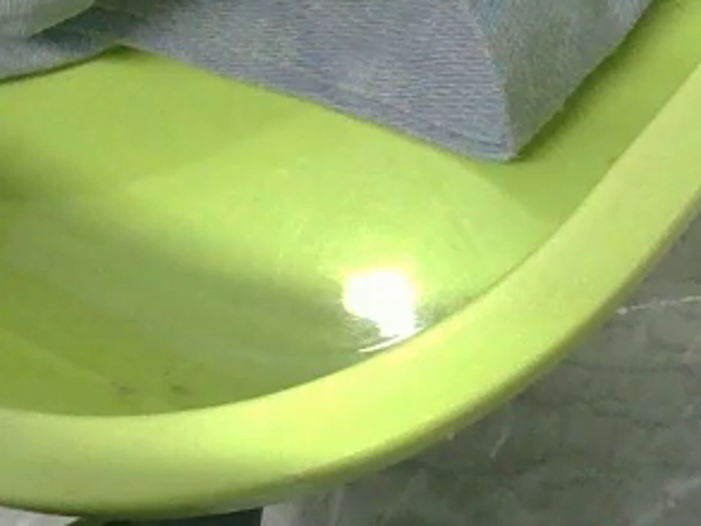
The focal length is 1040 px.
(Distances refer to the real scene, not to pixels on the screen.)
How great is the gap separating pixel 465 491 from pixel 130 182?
8.3cm

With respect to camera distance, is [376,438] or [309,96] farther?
[309,96]

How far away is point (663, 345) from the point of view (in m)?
0.168

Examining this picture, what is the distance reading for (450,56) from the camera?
0.185 meters

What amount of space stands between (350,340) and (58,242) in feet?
0.182

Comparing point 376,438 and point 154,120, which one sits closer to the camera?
point 376,438

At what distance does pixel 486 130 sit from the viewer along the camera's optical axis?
0.593ft

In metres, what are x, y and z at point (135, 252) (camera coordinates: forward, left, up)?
(0.193, 0.036, 0.001)

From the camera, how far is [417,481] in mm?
168

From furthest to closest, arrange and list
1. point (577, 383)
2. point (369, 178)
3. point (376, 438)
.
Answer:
point (369, 178)
point (577, 383)
point (376, 438)

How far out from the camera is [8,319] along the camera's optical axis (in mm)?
179

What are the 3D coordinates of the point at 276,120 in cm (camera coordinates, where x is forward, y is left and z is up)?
(19.9, 1.2, 2.6)

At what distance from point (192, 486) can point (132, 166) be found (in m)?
0.106

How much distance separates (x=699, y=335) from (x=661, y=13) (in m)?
0.062

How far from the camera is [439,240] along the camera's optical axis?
18.1 centimetres

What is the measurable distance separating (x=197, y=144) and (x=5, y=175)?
0.034 m

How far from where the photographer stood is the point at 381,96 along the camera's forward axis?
191mm

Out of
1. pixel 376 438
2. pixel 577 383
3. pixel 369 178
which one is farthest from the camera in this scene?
pixel 369 178

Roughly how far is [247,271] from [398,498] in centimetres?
4.8

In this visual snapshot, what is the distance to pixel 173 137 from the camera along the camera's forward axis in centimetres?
20.3

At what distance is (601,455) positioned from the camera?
16.3 cm

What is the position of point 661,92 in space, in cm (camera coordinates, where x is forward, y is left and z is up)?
(18.0, -5.5, 3.1)

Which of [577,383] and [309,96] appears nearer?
[577,383]
